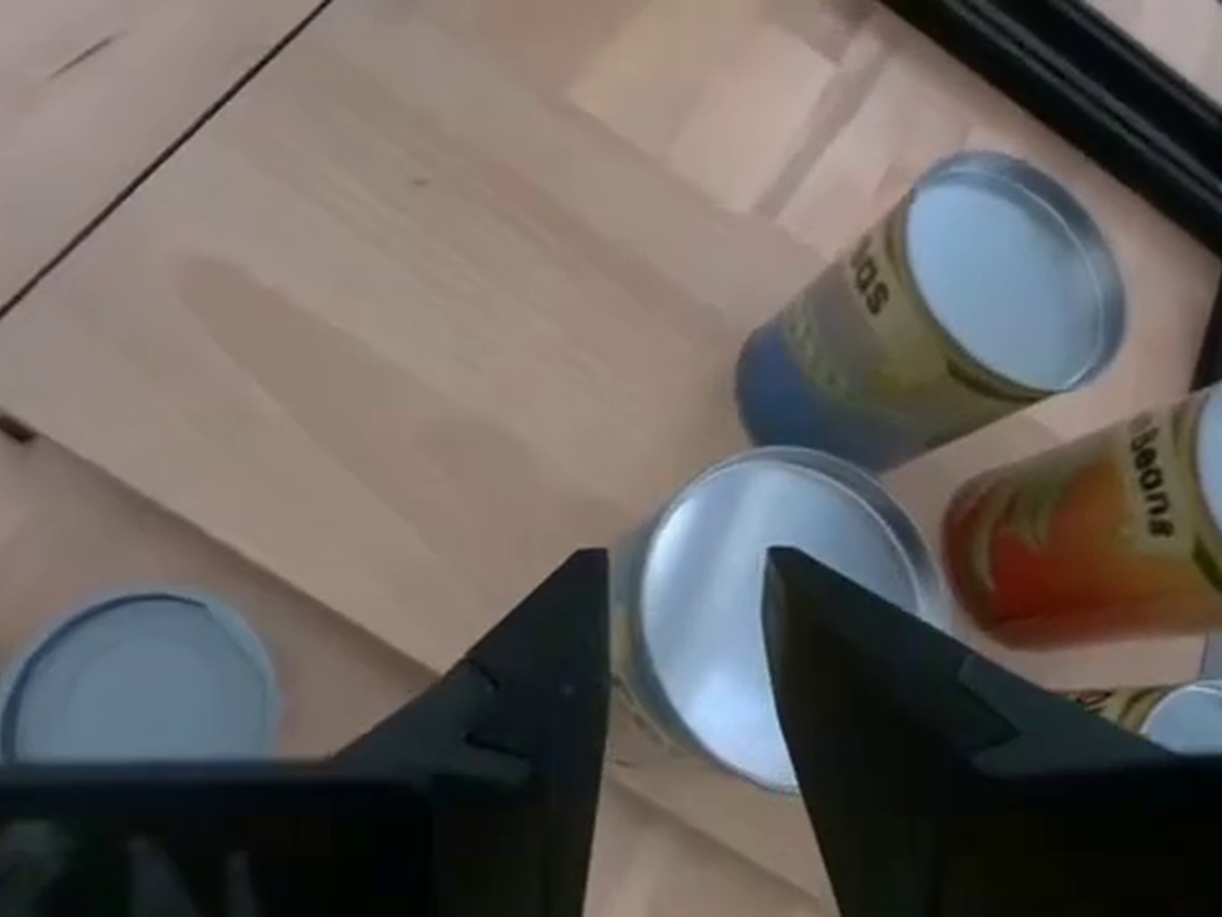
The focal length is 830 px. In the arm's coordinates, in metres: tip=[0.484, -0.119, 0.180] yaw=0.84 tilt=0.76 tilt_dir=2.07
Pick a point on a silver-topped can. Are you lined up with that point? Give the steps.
Silver-topped can: at (714, 597)
Going straight down, the gripper lands at: (503, 686)
Error right in the picture: about 0.022 m
Error up in the picture: about 0.009 m
Picture right, in the arm's axes = (cos(yaw), sin(yaw)) = (cos(0.84), sin(0.84)) = (0.667, 0.745)
Picture up, in the arm's axes = (-sin(yaw), cos(yaw)) = (-0.745, 0.667)
Move = error right * picture right + error up * picture up = 0.022 * (0.667, 0.745) + 0.009 * (-0.745, 0.667) = (0.008, 0.022) m
New position = tip + move = (0.484, -0.119) + (0.008, 0.022) = (0.492, -0.097) m
Distance to move = sqrt(0.008^2 + 0.022^2) = 0.023 m
Lined up (within 0.02 m)? 0.023 >= 0.02, so no
